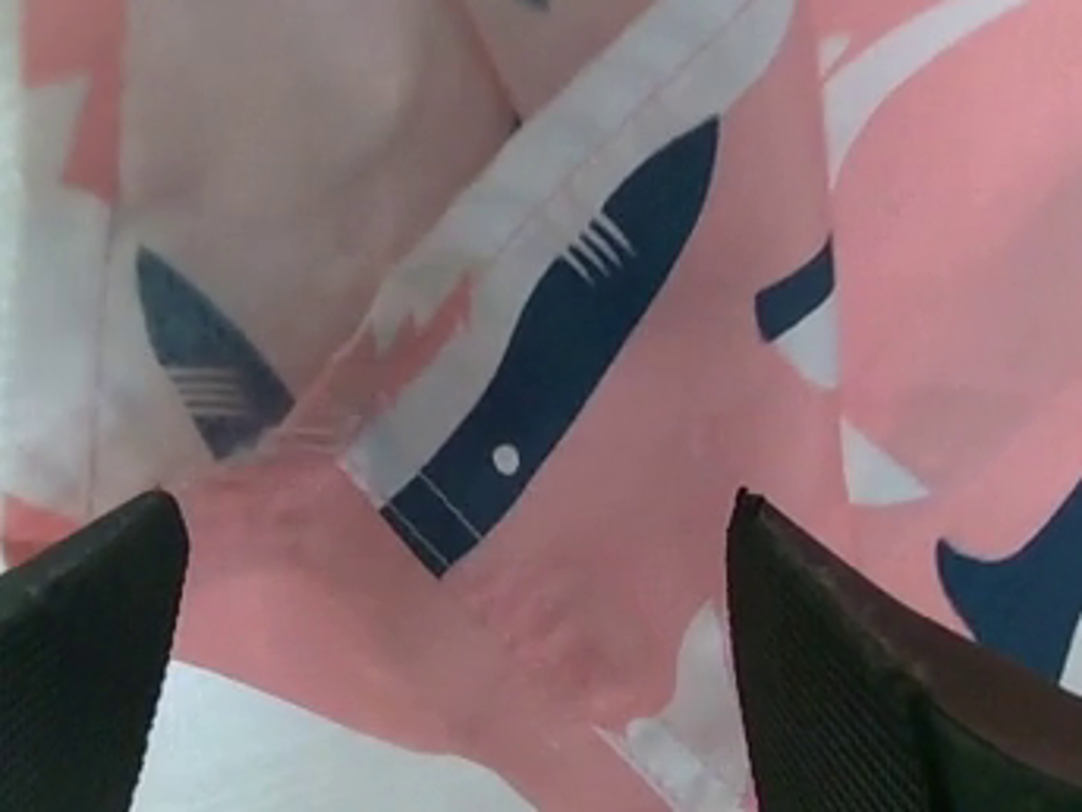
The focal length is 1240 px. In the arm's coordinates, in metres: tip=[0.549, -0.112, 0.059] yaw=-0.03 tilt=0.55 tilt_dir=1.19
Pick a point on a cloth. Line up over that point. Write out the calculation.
Cloth: at (891, 73)
Going straight down, the gripper lands at: (427, 462)
Offset right in the picture ≈ 0.074 m
Offset up in the picture ≈ 0.046 m
Picture right, in the arm's axes = (cos(yaw), sin(yaw)) = (cos(-0.03), sin(-0.03)) = (1.000, -0.030)
Picture up, in the arm's axes = (-sin(yaw), cos(yaw)) = (0.030, 1.000)
Move = offset right × picture right + offset up × picture up = 0.074 × (1.000, -0.030) + 0.046 × (0.030, 1.000) = (0.075, 0.044) m
Target = tip + move = (0.549, -0.112) + (0.075, 0.044) = (0.624, -0.068) m
Distance to move = √(0.075² + 0.044²) = 0.087 m
Lined up before moving (within 0.02 m)? 0.087 ≥ 0.02, so no
